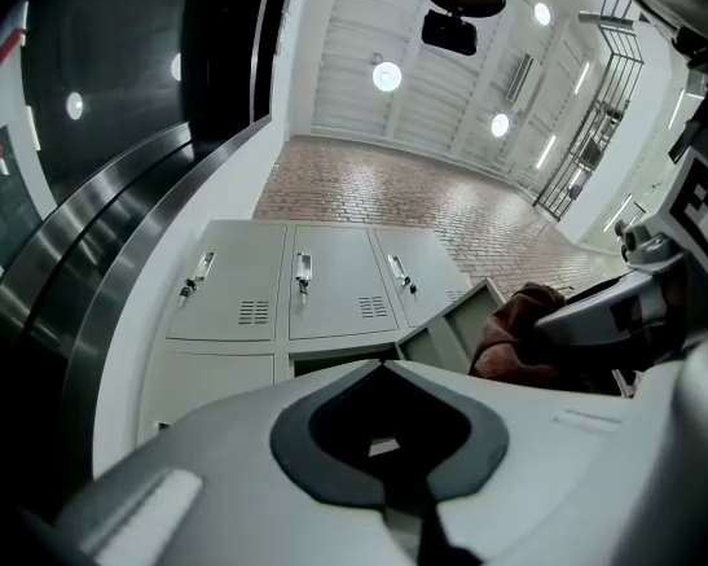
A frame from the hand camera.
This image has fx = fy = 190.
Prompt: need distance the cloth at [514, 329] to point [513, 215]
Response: Roughly 347.4 centimeters

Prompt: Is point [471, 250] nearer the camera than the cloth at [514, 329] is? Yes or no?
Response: No

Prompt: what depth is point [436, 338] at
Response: Roughly 36.2 centimeters

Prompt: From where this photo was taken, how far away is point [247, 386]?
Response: Roughly 34.8 centimeters

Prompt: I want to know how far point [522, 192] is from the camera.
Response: Roughly 338.7 centimeters

